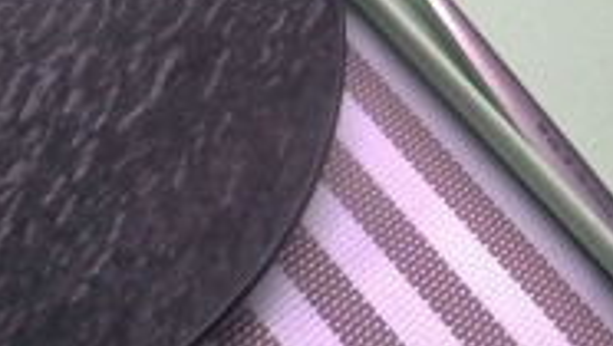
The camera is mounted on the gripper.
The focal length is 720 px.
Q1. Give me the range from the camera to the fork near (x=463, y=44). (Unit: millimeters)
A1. 191 mm

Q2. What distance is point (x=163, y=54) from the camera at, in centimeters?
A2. 15.6 cm

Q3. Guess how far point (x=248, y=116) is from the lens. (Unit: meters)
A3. 0.151 m

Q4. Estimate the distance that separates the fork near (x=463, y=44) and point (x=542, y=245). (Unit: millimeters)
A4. 56 mm

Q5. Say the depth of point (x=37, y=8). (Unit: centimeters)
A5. 15.6 cm

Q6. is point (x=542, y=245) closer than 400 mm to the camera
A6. yes

